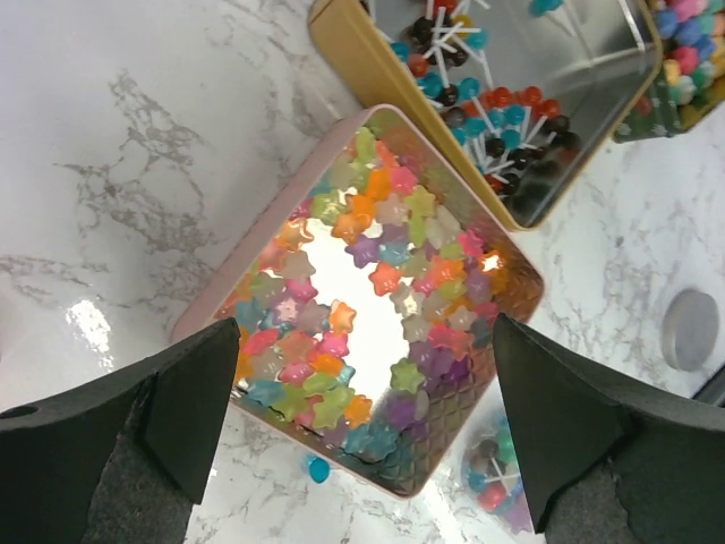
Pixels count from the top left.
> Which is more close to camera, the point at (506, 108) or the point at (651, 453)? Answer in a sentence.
The nearer one is the point at (651, 453).
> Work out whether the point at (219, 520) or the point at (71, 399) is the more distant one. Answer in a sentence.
I think the point at (219, 520).
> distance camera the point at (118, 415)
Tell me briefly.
About 7.8 cm from the camera.
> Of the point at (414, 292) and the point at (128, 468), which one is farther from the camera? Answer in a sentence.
It would be the point at (414, 292).
